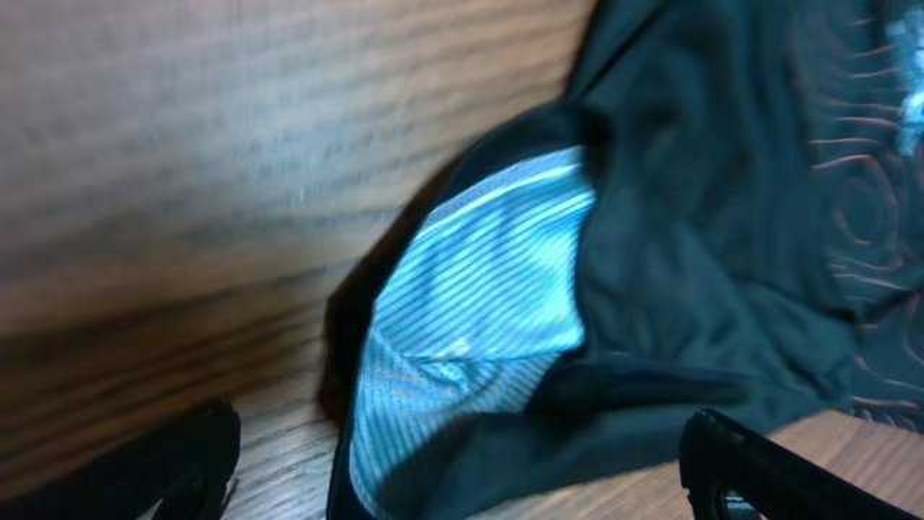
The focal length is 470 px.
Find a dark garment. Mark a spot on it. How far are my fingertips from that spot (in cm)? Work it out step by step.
Where the fingertips would meet: at (458, 427), depth: about 9.5 cm
Dark garment: at (748, 266), depth: about 18.0 cm
Ahead = object depth - fingertip depth = 18.0 - 9.5 = 8.5 cm
Right of the fingertips: about 11.1 cm
Down from the fingertips: about -3.2 cm
Total distance = sqrt(ahead^2 + right^2 + down^2) = sqrt(8.5^2 + 11.1^2 + (-3.2)^2) = 14.3 cm
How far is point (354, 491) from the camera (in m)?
0.12
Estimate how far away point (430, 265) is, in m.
0.12
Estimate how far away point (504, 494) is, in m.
0.14
